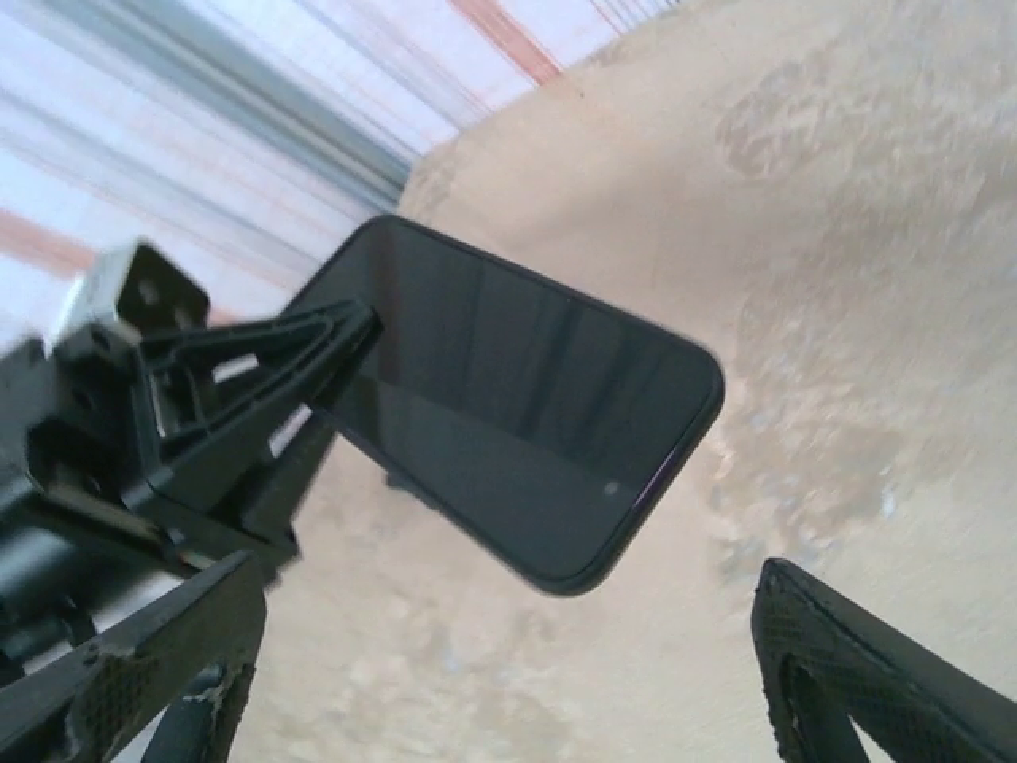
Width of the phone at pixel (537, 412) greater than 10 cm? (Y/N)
N
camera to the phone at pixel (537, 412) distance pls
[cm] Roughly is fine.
In this image, the depth of the phone at pixel (537, 412) is roughly 17 cm.
